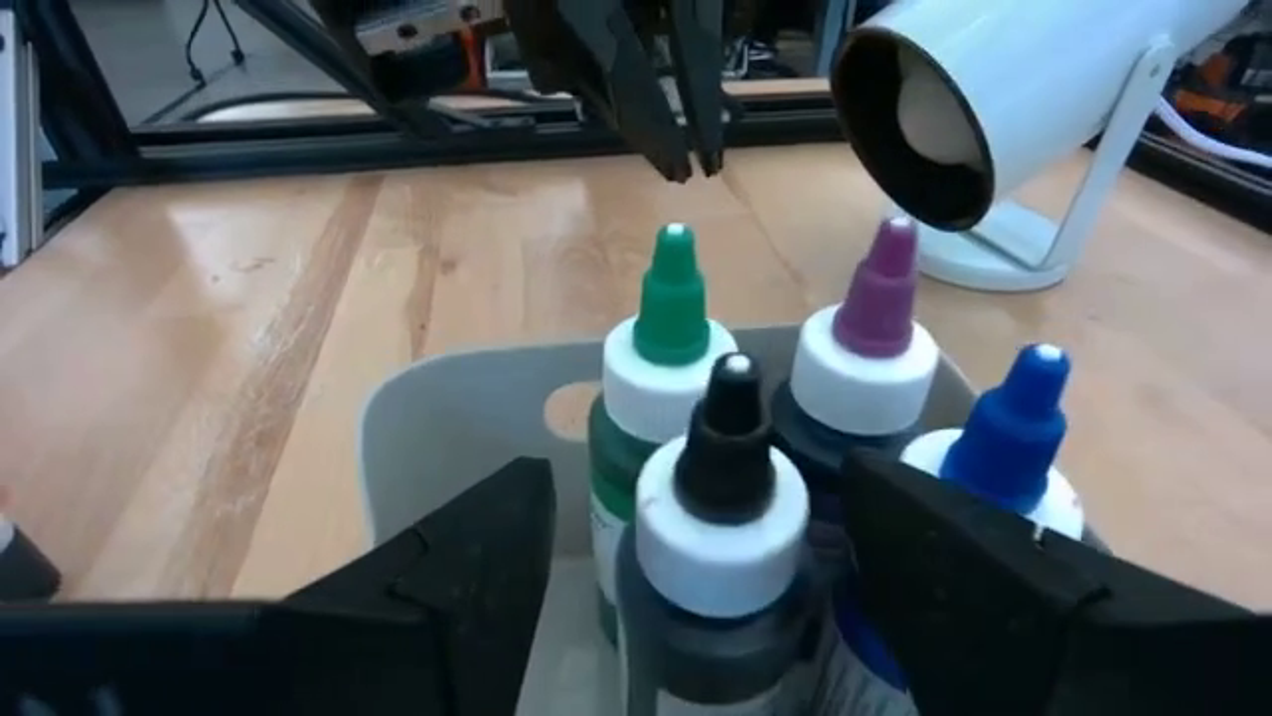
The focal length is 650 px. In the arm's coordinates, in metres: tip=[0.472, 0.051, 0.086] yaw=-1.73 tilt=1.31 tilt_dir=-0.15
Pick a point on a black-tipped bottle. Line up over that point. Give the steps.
Black-tipped bottle: pixel (726, 528)
Going straight down, the gripper lands at: (701, 470)
Error right in the image ≈ 0.002 m
Error up in the image ≈ -0.017 m
Image right, in the arm's axes = (cos(yaw), sin(yaw)) = (cos(-1.73), sin(-1.73)) = (-0.159, -0.987)
Image up, in the arm's axes = (-sin(yaw), cos(yaw)) = (0.987, -0.159)
Move = error right · image right + error up · image up = 0.002 · (-0.159, -0.987) + (-0.017) · (0.987, -0.159) = (-0.017, 0.001) m
New position = tip + move = (0.472, 0.051) + (-0.017, 0.001) = (0.455, 0.052) m
Distance to move = √((-0.017)² + 0.001²) = 0.017 m
Lined up before moving (within 0.02 m)? 0.017 < 0.02, so yes
